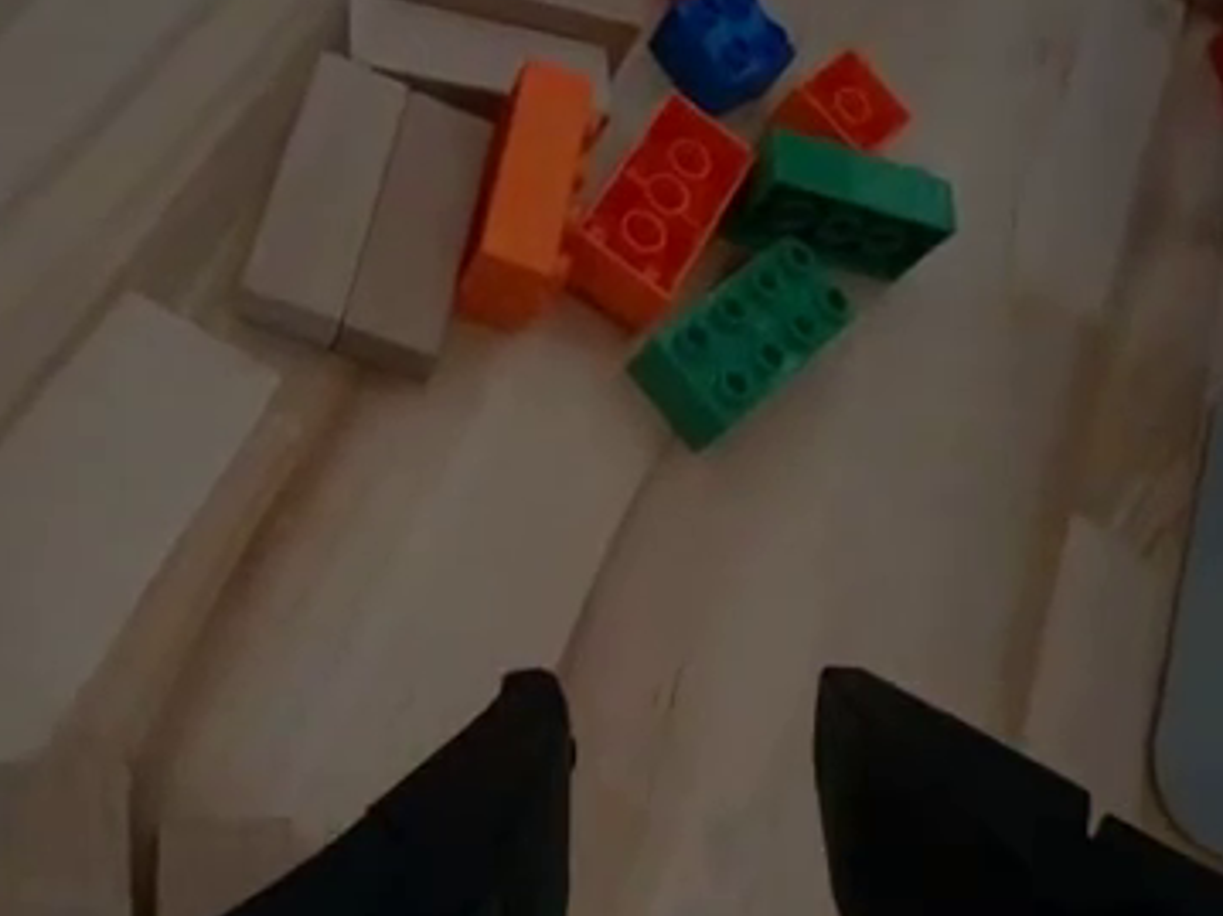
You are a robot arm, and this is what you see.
Which object has less sideways clearance from the picture's left border, the tan wooden block near (298, 277) or the small orange brick near (546, 124)?
the tan wooden block
If a plate must go to the left of both the small orange brick near (546, 124) and the tan wooden block near (298, 277) in the image, which one must it go beside, the tan wooden block near (298, 277) or the small orange brick near (546, 124)?
the tan wooden block
